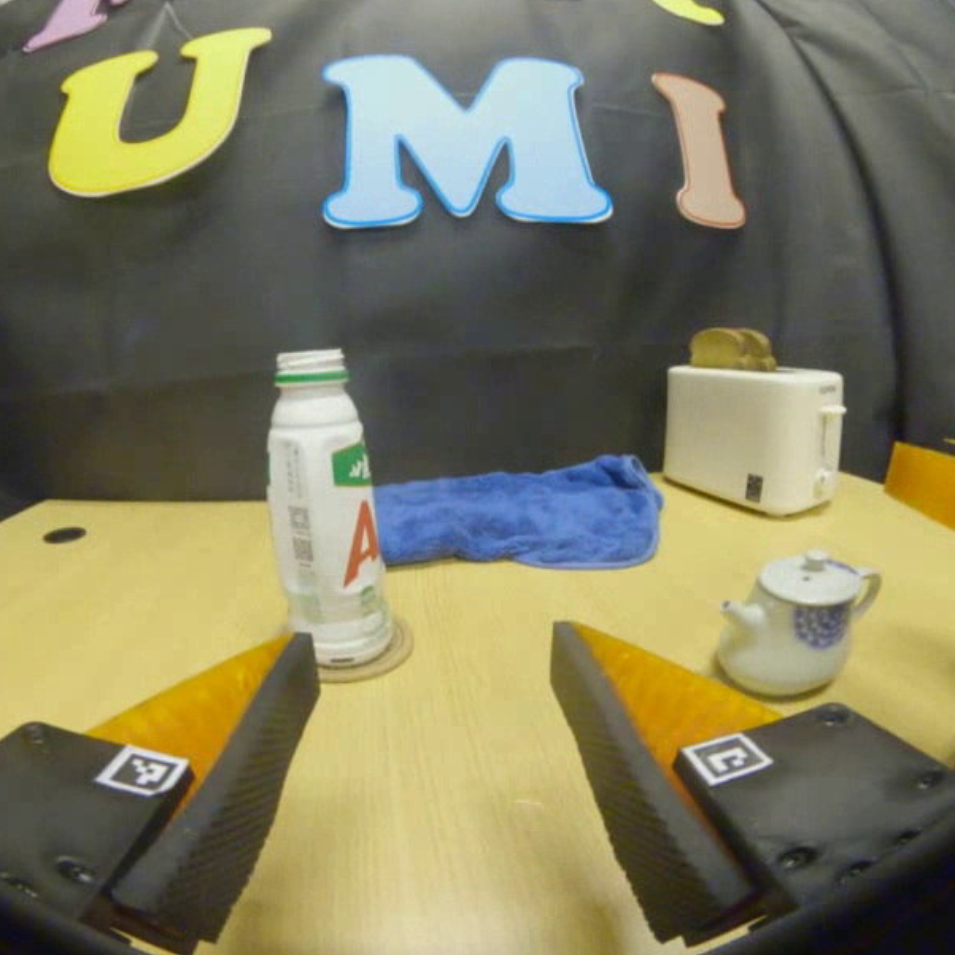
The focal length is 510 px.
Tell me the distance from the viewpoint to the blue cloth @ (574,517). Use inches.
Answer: Depth: 18.1 inches.
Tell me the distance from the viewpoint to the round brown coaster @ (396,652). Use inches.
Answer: Depth: 11.3 inches.
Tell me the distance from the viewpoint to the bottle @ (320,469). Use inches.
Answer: Depth: 10.0 inches.
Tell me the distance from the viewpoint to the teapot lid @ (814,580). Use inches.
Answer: Depth: 7.1 inches.
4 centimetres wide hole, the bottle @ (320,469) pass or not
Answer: No
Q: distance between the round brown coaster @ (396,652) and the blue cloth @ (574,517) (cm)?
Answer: My estimate is 24.5 centimetres.
